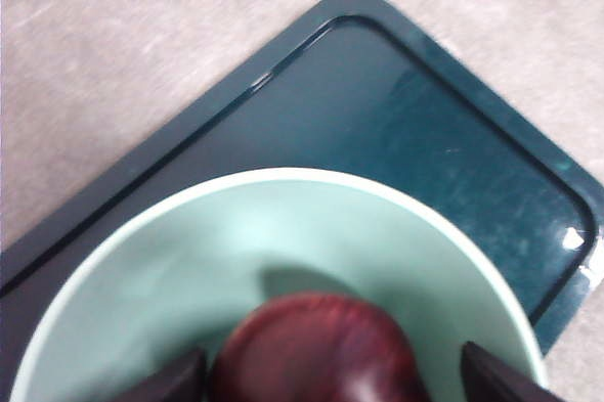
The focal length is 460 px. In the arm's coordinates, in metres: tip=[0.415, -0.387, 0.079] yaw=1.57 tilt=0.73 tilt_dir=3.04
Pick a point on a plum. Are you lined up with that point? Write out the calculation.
Plum: pixel (322, 400)
Going straight down, the gripper lands at: (339, 357)
Error right in the image: about -0.005 m
Error up in the image: about -0.012 m
Image right, in the arm's axes = (cos(yaw), sin(yaw)) = (cos(1.57), sin(1.57)) = (0.001, 1.000)
Image up, in the arm's axes = (-sin(yaw), cos(yaw)) = (-1.000, 0.001)
Move = error right * image right + error up * image up = -0.005 * (0.001, 1.000) + (-0.012) * (-1.000, 0.001) = (0.012, -0.005) m
Target = tip + move = (0.415, -0.387) + (0.012, -0.005) = (0.427, -0.392) m
Length of the move = sqrt(0.012^2 + (-0.005)^2) = 0.013 m
Lined up (within 0.02 m)? 0.013 < 0.02, so yes
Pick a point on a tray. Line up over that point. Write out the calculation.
Tray: pixel (430, 114)
Going straight down, the gripper lands at: (339, 357)
Error right in the image: about 0.044 m
Error up in the image: about 0.107 m
Image right, in the arm's axes = (cos(yaw), sin(yaw)) = (cos(1.57), sin(1.57)) = (0.001, 1.000)
Image up, in the arm's axes = (-sin(yaw), cos(yaw)) = (-1.000, 0.001)
Move = error right * image right + error up * image up = 0.044 * (0.001, 1.000) + 0.107 * (-1.000, 0.001) = (-0.107, 0.044) m
Target = tip + move = (0.415, -0.387) + (-0.107, 0.044) = (0.308, -0.343) m
Length of the move = sqrt((-0.107)^2 + 0.044^2) = 0.116 m
Lined up already (within 0.02 m)? 0.116 >= 0.02, so no
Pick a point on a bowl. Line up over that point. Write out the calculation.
Bowl: pixel (155, 277)
Going straight down, the gripper lands at: (339, 357)
Error right in the image: about -0.051 m
Error up in the image: about 0.023 m
Image right, in the arm's axes = (cos(yaw), sin(yaw)) = (cos(1.57), sin(1.57)) = (0.001, 1.000)
Image up, in the arm's axes = (-sin(yaw), cos(yaw)) = (-1.000, 0.001)
Move = error right * image right + error up * image up = -0.051 * (0.001, 1.000) + 0.023 * (-1.000, 0.001) = (-0.023, -0.051) m
Target = tip + move = (0.415, -0.387) + (-0.023, -0.051) = (0.392, -0.438) m
Length of the move = sqrt((-0.023)^2 + (-0.051)^2) = 0.056 m
Lined up already (within 0.02 m)? 0.056 >= 0.02, so no
